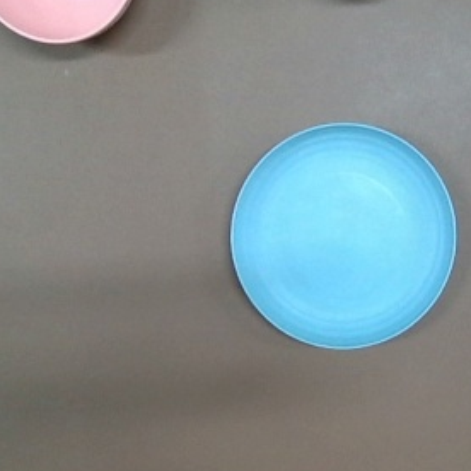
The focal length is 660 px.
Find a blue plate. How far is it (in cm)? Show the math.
Pixel: (343, 234)
Opposite edges: (231, 236), (456, 236)
Span in the image = 456 - 231 = 225 px
Real span ≈ 20.3 cm
Distance = focal length · real span / span in the image = 660 · 20.3 / 225 = 59.5 cm
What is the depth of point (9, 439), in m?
0.652
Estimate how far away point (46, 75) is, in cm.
57.7
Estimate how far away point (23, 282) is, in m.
0.618
